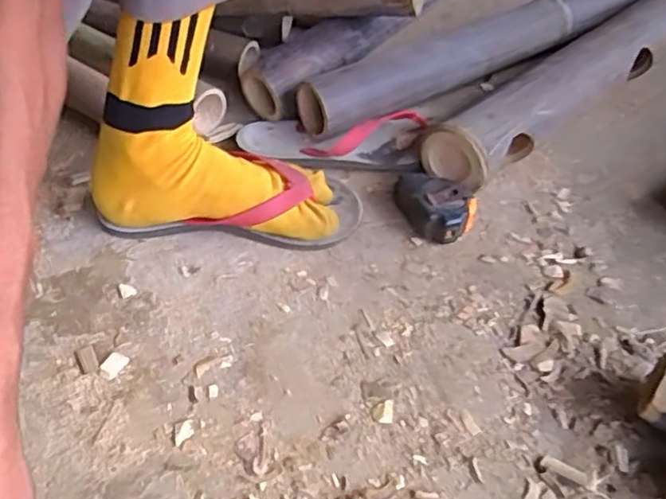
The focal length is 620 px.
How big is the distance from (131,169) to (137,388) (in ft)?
0.574

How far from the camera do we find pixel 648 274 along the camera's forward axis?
1.762 ft

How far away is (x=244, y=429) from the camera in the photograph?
43.5cm

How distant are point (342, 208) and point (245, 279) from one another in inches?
4.50

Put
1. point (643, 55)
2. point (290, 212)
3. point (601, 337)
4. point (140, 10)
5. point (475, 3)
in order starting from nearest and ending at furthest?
point (140, 10), point (601, 337), point (290, 212), point (643, 55), point (475, 3)

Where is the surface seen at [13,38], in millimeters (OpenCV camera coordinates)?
(-152, -100, 294)

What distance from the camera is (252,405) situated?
1.470 ft

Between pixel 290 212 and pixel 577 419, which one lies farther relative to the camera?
pixel 290 212

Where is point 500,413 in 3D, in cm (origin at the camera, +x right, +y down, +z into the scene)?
(12.2, 12.0, 44.8)

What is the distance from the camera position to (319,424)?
43.9cm

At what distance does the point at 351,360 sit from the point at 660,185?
371 mm

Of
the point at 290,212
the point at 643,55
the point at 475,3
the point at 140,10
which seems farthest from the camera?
the point at 475,3

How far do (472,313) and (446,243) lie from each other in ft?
0.252

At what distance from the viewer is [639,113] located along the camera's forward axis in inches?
28.32

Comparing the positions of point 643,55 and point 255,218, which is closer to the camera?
point 255,218

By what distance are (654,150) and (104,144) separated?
1.837ft

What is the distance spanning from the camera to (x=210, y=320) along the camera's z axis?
49.9 centimetres

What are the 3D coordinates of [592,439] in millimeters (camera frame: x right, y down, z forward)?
(183, 135, 436)

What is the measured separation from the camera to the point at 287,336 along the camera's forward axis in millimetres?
491

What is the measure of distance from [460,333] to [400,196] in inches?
6.01

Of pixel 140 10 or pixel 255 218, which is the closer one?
pixel 140 10

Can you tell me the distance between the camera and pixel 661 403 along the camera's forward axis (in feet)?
1.327

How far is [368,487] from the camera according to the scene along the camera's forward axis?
40.7cm
